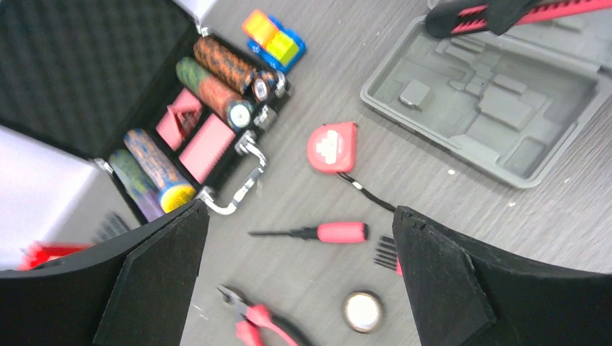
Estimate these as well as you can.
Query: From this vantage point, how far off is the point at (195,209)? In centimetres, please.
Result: 13.3 centimetres
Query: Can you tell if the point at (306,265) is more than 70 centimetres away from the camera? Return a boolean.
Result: False
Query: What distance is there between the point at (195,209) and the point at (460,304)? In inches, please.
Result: 4.1 inches
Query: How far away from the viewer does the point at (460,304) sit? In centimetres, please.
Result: 8.3 centimetres
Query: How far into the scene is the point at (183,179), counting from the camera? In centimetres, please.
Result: 44.5 centimetres
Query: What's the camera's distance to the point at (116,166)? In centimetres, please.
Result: 50.2 centimetres
